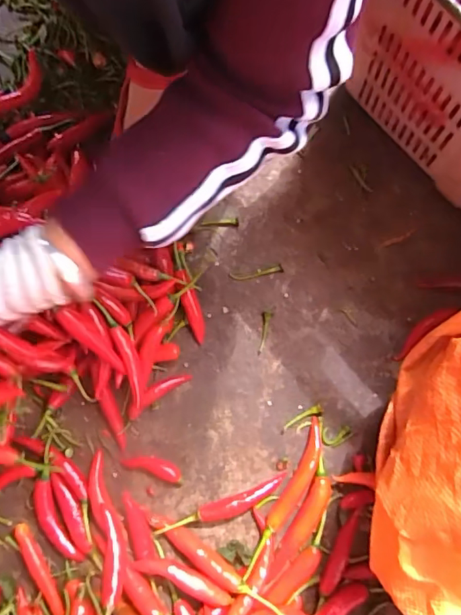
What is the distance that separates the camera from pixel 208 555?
19.79 inches

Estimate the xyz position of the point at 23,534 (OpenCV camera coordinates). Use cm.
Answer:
(-21.4, 23.5, 52.2)

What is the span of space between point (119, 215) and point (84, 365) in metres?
0.258

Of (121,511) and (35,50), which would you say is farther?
(35,50)

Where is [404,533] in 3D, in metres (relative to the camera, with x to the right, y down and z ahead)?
(0.122, 0.159, 0.355)

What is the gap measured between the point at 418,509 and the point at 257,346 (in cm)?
25.0

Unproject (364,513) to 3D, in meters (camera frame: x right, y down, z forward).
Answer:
(0.138, 0.213, 0.522)

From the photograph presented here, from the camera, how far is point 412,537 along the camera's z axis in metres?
0.352

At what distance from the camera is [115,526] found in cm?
50.8

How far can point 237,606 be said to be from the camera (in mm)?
492

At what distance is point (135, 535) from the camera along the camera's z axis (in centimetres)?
50.7

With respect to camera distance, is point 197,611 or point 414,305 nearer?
point 197,611

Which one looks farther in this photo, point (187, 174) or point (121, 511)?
point (121, 511)

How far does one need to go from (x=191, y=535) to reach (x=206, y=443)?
9.2 centimetres

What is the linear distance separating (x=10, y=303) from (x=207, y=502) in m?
0.324

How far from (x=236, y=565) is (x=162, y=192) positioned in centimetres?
37.9

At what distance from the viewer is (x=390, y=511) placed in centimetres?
37.8

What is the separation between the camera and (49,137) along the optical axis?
58.2cm

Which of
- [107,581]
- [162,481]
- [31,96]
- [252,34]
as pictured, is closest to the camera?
[252,34]

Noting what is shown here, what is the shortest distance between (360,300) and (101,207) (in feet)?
1.115

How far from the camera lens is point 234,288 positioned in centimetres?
57.2

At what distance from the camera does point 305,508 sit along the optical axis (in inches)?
20.65

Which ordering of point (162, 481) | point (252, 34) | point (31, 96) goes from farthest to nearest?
point (31, 96) > point (162, 481) > point (252, 34)
